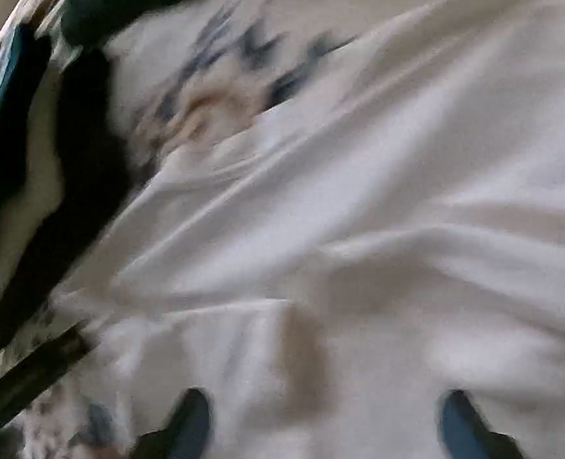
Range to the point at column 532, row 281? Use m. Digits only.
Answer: 0.12
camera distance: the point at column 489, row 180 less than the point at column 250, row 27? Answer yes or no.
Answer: yes
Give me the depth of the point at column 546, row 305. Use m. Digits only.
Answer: 0.11
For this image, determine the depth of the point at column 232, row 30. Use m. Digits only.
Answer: 0.23
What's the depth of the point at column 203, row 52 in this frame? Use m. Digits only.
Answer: 0.24
